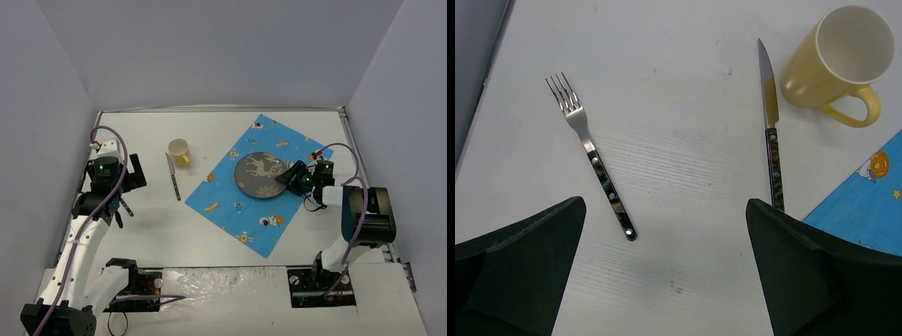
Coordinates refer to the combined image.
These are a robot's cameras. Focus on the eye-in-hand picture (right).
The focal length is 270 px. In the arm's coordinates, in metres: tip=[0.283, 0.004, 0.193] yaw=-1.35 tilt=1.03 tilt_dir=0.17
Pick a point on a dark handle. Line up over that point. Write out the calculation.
Dark handle: pixel (591, 161)
Where the gripper would land: (659, 207)
Gap right in the picture: about -0.080 m
Gap up in the picture: about 0.053 m
Picture right, in the arm's axes = (cos(yaw), sin(yaw)) = (cos(-1.35), sin(-1.35)) = (0.219, -0.976)
Picture up, in the arm's axes = (-sin(yaw), cos(yaw)) = (0.976, 0.219)
Move = gap right * picture right + gap up * picture up = -0.080 * (0.219, -0.976) + 0.053 * (0.976, 0.219) = (0.034, 0.090) m
New position = tip + move = (0.283, 0.004) + (0.034, 0.090) = (0.317, 0.094) m
Distance to move = sqrt(0.034^2 + 0.090^2) = 0.096 m
Already lined up (within 0.02 m)? 0.096 >= 0.02, so no
